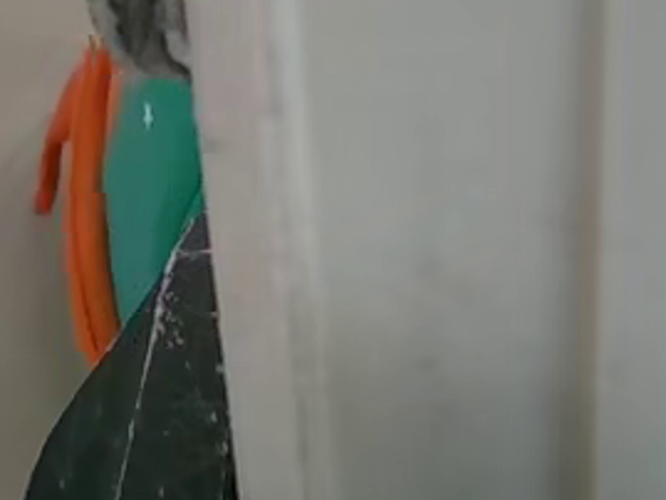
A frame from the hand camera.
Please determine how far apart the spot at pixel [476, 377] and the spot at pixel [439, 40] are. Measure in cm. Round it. 2
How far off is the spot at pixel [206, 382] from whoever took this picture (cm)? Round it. 7
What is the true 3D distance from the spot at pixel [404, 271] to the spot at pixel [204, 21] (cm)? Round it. 2
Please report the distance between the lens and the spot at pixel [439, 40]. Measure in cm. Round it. 6
